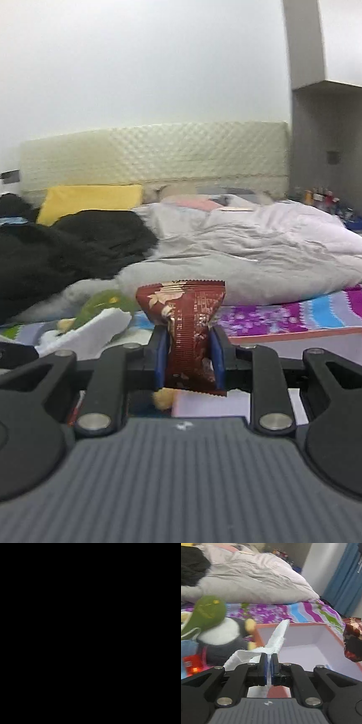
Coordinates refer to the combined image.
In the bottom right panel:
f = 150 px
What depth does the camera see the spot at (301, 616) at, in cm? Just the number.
78.1
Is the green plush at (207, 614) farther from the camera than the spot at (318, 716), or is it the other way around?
green plush at (207, 614)
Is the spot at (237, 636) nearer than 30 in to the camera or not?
Yep.
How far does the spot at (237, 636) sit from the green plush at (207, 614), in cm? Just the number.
10.7
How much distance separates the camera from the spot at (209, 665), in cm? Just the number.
39.7
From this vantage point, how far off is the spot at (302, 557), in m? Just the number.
1.805
